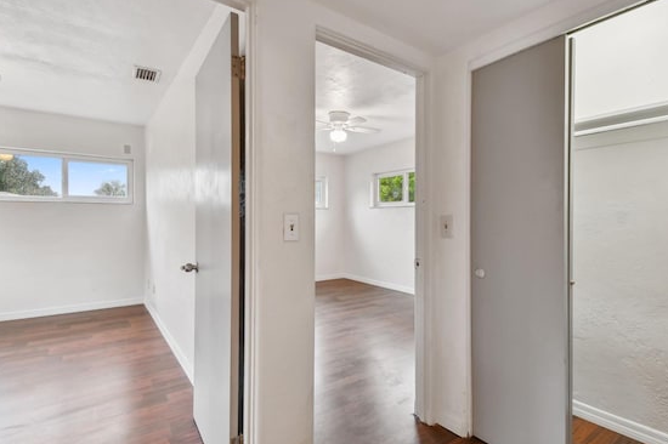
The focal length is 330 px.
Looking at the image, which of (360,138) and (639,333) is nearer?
(639,333)

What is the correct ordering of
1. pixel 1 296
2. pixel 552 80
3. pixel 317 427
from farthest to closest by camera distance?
pixel 1 296, pixel 317 427, pixel 552 80

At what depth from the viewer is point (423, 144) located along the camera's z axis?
6.48ft

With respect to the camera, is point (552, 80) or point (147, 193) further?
point (147, 193)

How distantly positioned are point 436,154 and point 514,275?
2.67 feet

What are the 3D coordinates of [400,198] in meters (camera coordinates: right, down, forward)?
(1.17, -0.41, 5.66)

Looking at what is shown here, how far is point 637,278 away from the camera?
1.75m

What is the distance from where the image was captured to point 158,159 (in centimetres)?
365

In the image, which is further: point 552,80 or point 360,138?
point 360,138

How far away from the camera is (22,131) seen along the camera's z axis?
13.2 feet

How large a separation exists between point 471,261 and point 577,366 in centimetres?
101

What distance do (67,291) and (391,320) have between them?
4.13m

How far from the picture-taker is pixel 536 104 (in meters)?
1.54

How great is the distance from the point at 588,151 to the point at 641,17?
67 centimetres

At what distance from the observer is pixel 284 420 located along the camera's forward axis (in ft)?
4.63

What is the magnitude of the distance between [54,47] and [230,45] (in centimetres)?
192

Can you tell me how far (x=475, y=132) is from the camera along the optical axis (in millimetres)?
1797

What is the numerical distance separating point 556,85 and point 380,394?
2.11 m

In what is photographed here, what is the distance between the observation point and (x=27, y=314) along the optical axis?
406 cm

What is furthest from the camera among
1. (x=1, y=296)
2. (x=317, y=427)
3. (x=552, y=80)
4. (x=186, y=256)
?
(x=1, y=296)

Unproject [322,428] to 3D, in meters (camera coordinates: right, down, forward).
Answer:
(-0.06, 1.21, 1.89)

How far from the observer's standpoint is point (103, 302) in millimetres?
4467

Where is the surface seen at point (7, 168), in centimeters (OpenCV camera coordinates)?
(-382, -63, 399)
